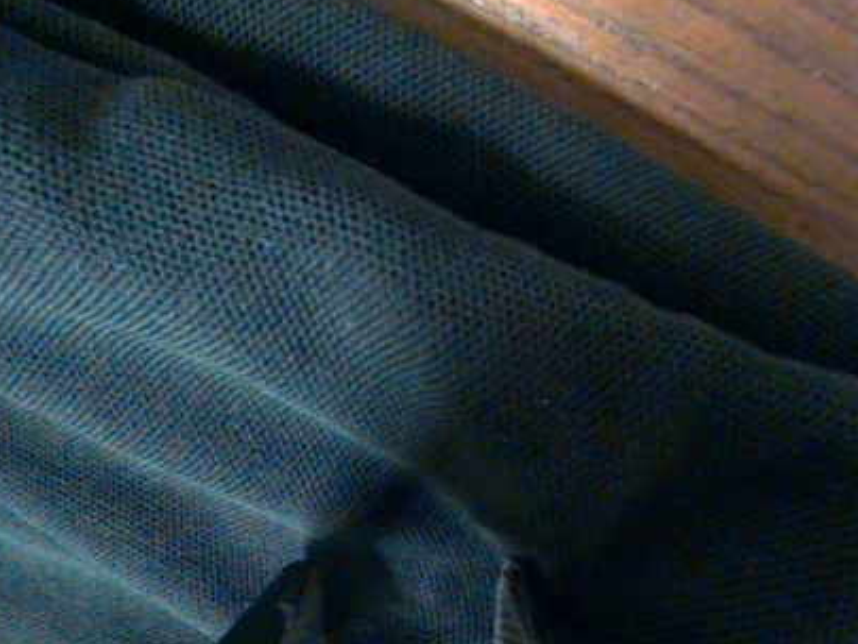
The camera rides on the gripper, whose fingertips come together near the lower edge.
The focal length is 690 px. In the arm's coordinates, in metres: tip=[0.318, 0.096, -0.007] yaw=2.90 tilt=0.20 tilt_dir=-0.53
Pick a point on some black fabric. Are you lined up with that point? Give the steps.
Black fabric: at (217, 292)
Spot straight below the gripper: (413, 605)
Error right in the image ≈ -0.022 m
Error up in the image ≈ 0.045 m
Image right, in the arm's axes = (cos(yaw), sin(yaw)) = (cos(2.90), sin(2.90)) = (-0.971, 0.239)
Image up, in the arm's axes = (-sin(yaw), cos(yaw)) = (-0.239, -0.971)
Move = error right × image right + error up × image up = -0.022 × (-0.971, 0.239) + 0.045 × (-0.239, -0.971) = (0.011, -0.049) m
New position = tip + move = (0.318, 0.096) + (0.011, -0.049) = (0.329, 0.047) m
Length of the move = √(0.011² + (-0.049)²) = 0.050 m
Lined up (within 0.02 m)? 0.050 ≥ 0.02, so no
